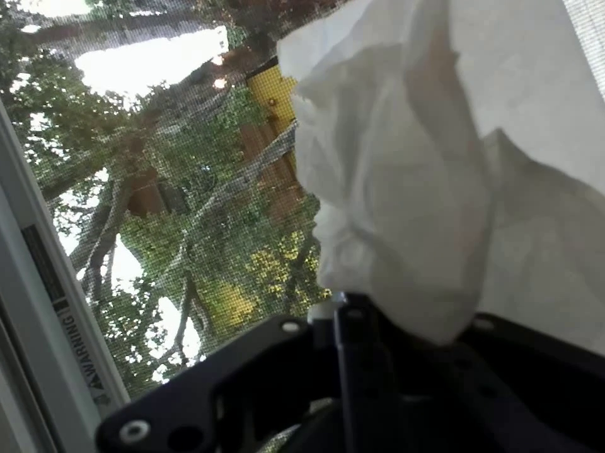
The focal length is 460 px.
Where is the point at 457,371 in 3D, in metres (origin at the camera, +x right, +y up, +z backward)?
(0.031, -0.029, -0.094)

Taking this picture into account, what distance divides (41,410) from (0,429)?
0.03m

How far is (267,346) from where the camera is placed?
0.351ft

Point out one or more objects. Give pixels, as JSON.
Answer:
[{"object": "window", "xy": [196, 251]}, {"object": "napkin", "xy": [398, 182]}]

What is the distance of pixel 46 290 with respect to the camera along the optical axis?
0.24 metres

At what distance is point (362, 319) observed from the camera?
0.12 m

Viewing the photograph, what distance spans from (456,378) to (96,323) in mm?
210

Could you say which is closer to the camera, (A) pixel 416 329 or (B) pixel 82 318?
(A) pixel 416 329

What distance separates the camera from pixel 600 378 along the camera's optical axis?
96mm

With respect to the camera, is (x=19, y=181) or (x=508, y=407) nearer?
(x=508, y=407)

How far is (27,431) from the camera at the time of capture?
8.07 inches

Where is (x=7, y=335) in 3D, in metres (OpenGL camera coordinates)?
(-0.143, -0.053, -0.215)

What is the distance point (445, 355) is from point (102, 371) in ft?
0.66

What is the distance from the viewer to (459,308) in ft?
0.39

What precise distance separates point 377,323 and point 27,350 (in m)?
0.19

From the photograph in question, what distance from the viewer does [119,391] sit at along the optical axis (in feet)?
0.80

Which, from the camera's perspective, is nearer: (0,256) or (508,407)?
(508,407)

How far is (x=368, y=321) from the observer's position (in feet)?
0.38
